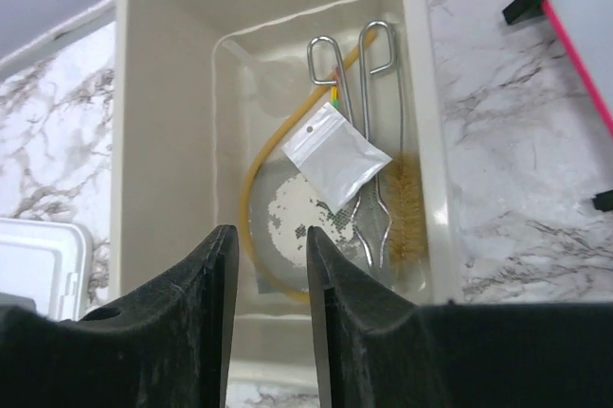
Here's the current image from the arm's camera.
**Question:** How big is the sideways gap from the hand to the amber rubber tube seen at 257,165, and which way? Give it in mm. Use signs: + is right.
**Answer:** -21

**Question:** What's the spacing between the jaw tips and the beige tub seen at 166,143? Give it in mm.
**Answer:** 197

**Question:** With 110 mm more along my pointing direction, would I still be short of the amber rubber tube seen at 257,165? (yes/no)
**Answer:** Yes.

